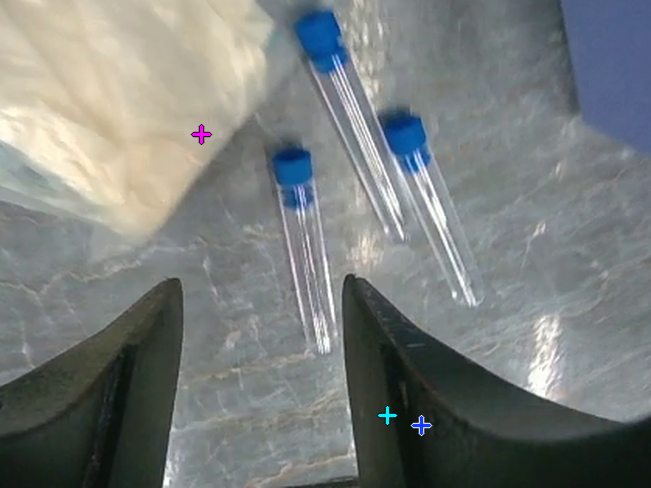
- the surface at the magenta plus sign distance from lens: 18.1 centimeters
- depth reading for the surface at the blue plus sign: 7.7 centimeters
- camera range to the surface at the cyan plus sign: 9.6 centimeters
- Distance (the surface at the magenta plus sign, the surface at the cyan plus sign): 11.4 centimeters
